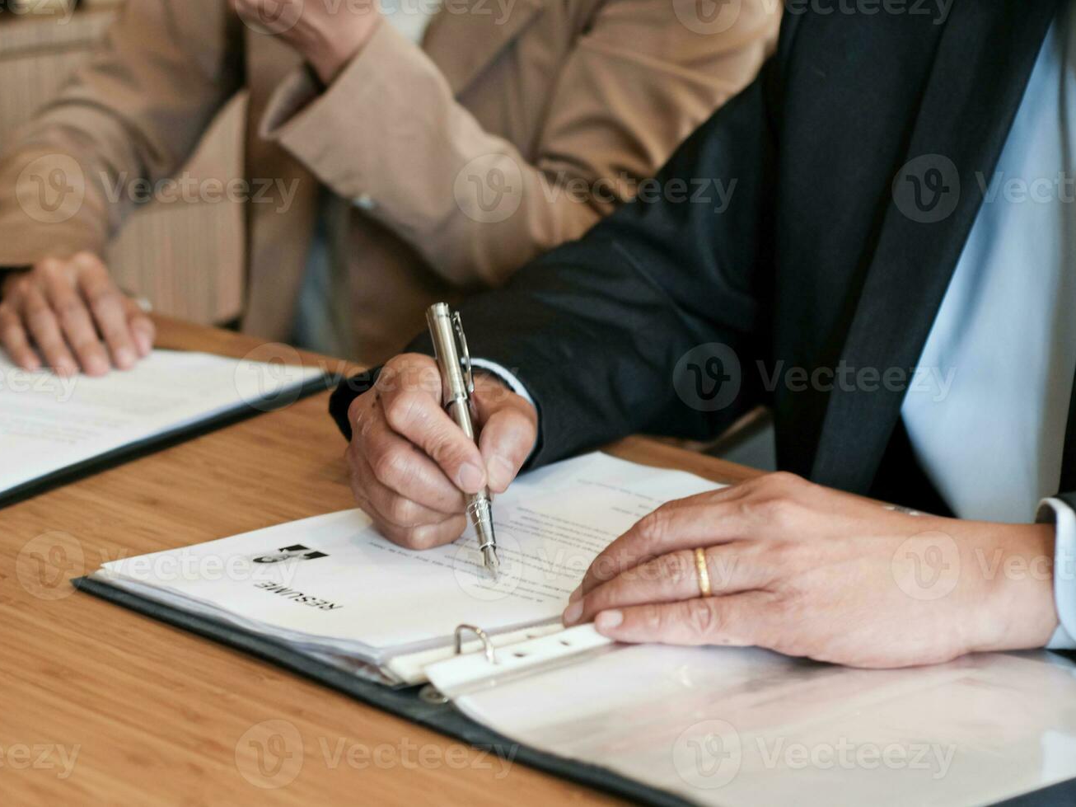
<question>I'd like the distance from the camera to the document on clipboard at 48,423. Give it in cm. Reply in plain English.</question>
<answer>The depth is 116.2cm.</answer>
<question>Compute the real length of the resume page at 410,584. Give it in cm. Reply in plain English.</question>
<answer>I make the resume page at 410,584 about 29.2cm.</answer>
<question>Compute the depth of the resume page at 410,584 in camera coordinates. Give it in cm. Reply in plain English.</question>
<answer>Approximately 95.5cm.</answer>
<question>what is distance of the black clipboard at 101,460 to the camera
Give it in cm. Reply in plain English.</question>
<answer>Estimated at 110.3cm.</answer>
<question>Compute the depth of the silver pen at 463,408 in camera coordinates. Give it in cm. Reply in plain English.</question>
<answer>The silver pen at 463,408 sits about 103.2cm away.</answer>
